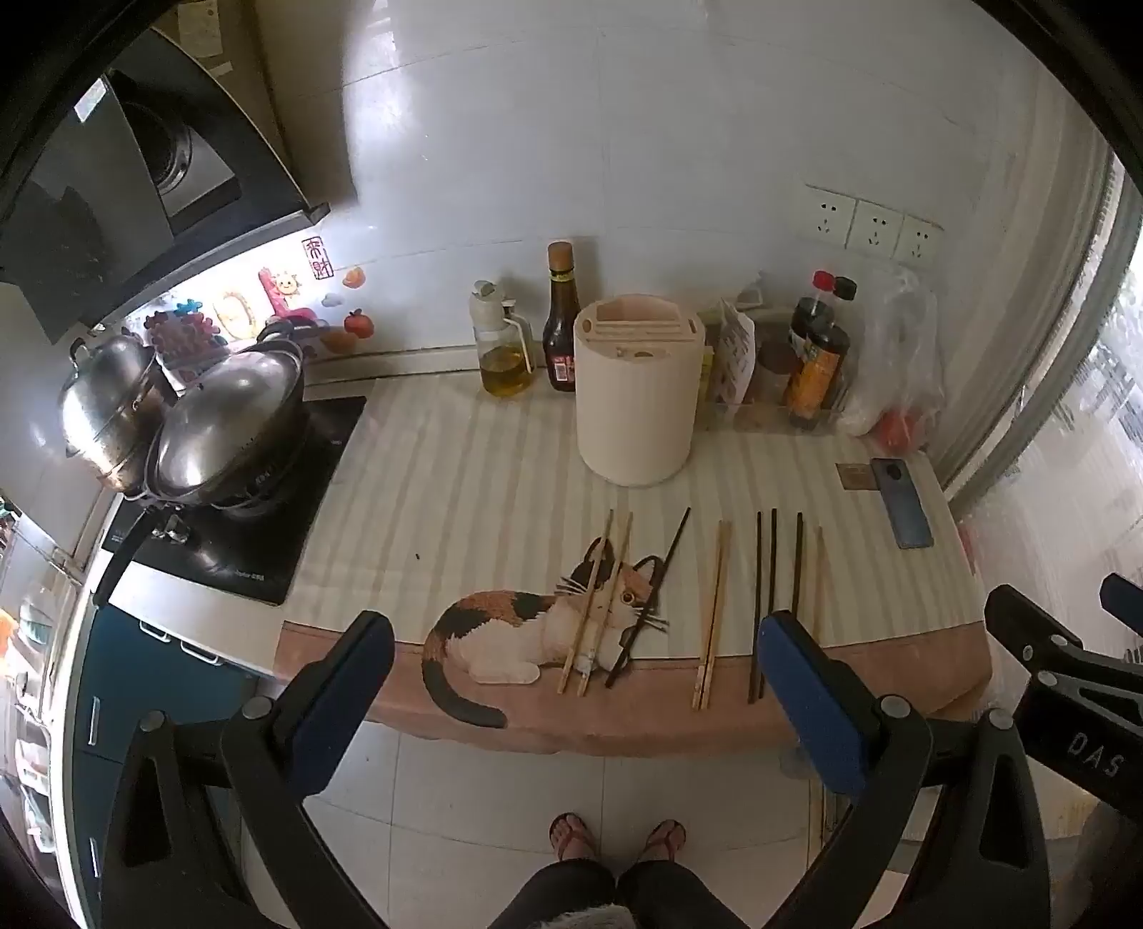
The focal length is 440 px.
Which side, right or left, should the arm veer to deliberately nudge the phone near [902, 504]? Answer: Right
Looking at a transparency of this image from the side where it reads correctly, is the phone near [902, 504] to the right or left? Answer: Right
